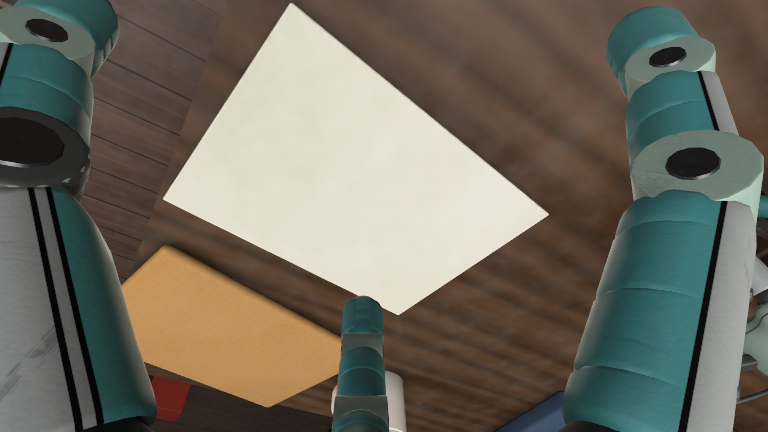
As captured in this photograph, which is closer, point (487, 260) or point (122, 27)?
point (487, 260)

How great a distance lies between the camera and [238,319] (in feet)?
1.767

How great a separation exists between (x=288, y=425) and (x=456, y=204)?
8.874 ft

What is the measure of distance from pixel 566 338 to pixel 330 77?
51.2 centimetres

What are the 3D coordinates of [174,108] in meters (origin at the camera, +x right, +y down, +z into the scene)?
(-0.585, -0.300, 1.155)

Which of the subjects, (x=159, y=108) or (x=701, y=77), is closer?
(x=701, y=77)

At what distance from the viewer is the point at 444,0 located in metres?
0.299

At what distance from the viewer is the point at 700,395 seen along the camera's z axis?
0.048 metres

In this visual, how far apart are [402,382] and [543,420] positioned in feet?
0.902

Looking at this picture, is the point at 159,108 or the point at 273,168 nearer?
the point at 273,168

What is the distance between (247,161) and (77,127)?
32.1 centimetres

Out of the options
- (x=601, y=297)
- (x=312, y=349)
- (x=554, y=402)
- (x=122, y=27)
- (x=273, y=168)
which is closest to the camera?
(x=601, y=297)

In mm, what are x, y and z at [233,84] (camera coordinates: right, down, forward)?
(-123, -108, 339)

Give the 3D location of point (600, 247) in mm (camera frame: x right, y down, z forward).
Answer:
(251, 37, 479)

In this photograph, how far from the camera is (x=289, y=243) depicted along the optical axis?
0.460 metres

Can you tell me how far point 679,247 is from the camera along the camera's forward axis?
0.194ft

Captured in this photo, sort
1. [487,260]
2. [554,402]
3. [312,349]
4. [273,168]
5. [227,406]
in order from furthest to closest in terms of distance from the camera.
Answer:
[227,406]
[554,402]
[312,349]
[487,260]
[273,168]

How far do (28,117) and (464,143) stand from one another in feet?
1.130

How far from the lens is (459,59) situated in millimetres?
328

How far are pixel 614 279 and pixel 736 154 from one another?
28 mm

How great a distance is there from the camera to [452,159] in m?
0.388

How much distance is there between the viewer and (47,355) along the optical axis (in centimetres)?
4.8

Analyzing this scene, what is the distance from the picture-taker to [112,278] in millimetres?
61
